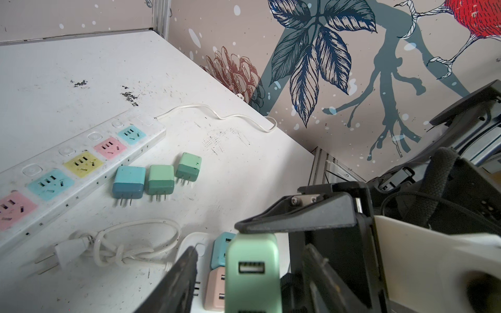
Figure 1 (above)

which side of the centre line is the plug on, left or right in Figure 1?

Left.

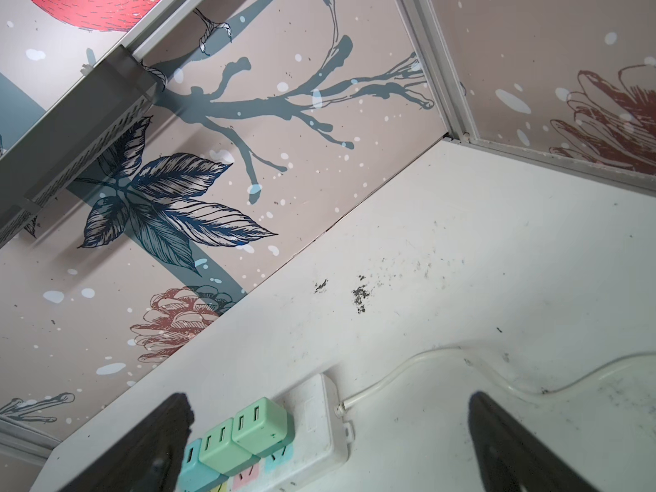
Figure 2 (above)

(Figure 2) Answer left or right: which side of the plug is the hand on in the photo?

Right.

